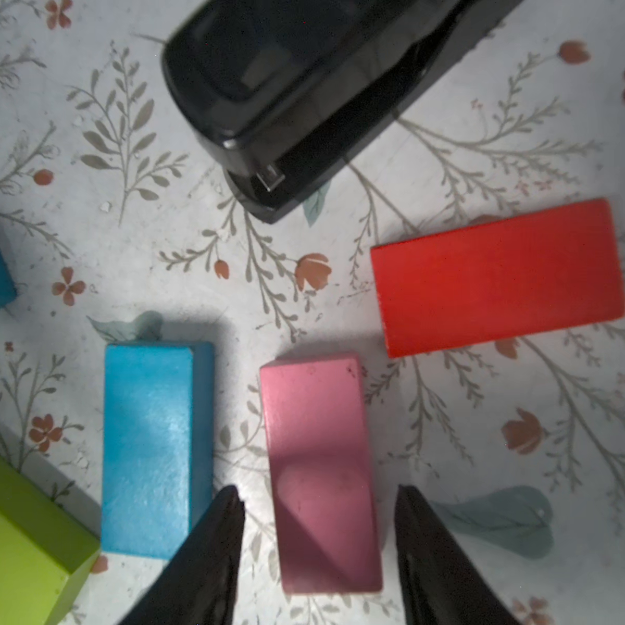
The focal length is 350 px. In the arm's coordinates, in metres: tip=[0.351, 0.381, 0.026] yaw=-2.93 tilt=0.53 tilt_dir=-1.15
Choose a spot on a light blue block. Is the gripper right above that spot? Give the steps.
Light blue block: at (157, 449)
Where the gripper would land: (324, 502)
Offset right in the image ≈ -0.050 m
Offset up in the image ≈ 0.011 m
Image right, in the arm's axes = (cos(yaw), sin(yaw)) = (cos(-2.93), sin(-2.93)) = (-0.978, -0.210)
Image up, in the arm's axes = (-sin(yaw), cos(yaw)) = (0.210, -0.978)
Move = offset right * image right + offset up * image up = -0.050 * (-0.978, -0.210) + 0.011 * (0.210, -0.978) = (0.051, 0.000) m
Goal = tip + move = (0.351, 0.381) + (0.051, 0.000) = (0.402, 0.381) m
Distance to move = sqrt(0.051^2 + 0.000^2) = 0.051 m
Lined up (within 0.02 m)? 0.051 >= 0.02, so no
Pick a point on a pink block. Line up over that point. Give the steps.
Pink block: at (322, 471)
Where the gripper would land: (324, 502)
Offset right in the image ≈ 0.000 m
Offset up in the image ≈ 0.007 m
Image right, in the arm's axes = (cos(yaw), sin(yaw)) = (cos(-2.93), sin(-2.93)) = (-0.978, -0.210)
Image up, in the arm's axes = (-sin(yaw), cos(yaw)) = (0.210, -0.978)
Move = offset right * image right + offset up * image up = 0.000 * (-0.978, -0.210) + 0.007 * (0.210, -0.978) = (0.001, -0.007) m
Goal = tip + move = (0.351, 0.381) + (0.001, -0.007) = (0.352, 0.374) m
Distance to move = sqrt(0.001^2 + (-0.007)^2) = 0.007 m
Lined up already (within 0.02 m)? 0.007 < 0.02, so yes
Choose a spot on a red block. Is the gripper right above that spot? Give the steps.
Red block: at (496, 275)
Where the gripper would land: (324, 502)
Offset right in the image ≈ 0.045 m
Offset up in the image ≈ 0.058 m
Image right, in the arm's axes = (cos(yaw), sin(yaw)) = (cos(-2.93), sin(-2.93)) = (-0.978, -0.210)
Image up, in the arm's axes = (-sin(yaw), cos(yaw)) = (0.210, -0.978)
Move = offset right * image right + offset up * image up = 0.045 * (-0.978, -0.210) + 0.058 * (0.210, -0.978) = (-0.032, -0.066) m
Goal = tip + move = (0.351, 0.381) + (-0.032, -0.066) = (0.319, 0.315) m
Distance to move = sqrt((-0.032)^2 + (-0.066)^2) = 0.073 m
Lined up (within 0.02 m)? 0.073 >= 0.02, so no
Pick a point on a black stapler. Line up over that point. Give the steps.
Black stapler: at (308, 91)
Where the gripper would land: (324, 502)
Offset right in the image ≈ 0.001 m
Offset up in the image ≈ 0.089 m
Image right, in the arm's axes = (cos(yaw), sin(yaw)) = (cos(-2.93), sin(-2.93)) = (-0.978, -0.210)
Image up, in the arm's axes = (-sin(yaw), cos(yaw)) = (0.210, -0.978)
Move = offset right * image right + offset up * image up = 0.001 * (-0.978, -0.210) + 0.089 * (0.210, -0.978) = (0.018, -0.087) m
Goal = tip + move = (0.351, 0.381) + (0.018, -0.087) = (0.369, 0.294) m
Distance to move = sqrt(0.018^2 + (-0.087)^2) = 0.089 m
Lined up already (within 0.02 m)? 0.089 >= 0.02, so no
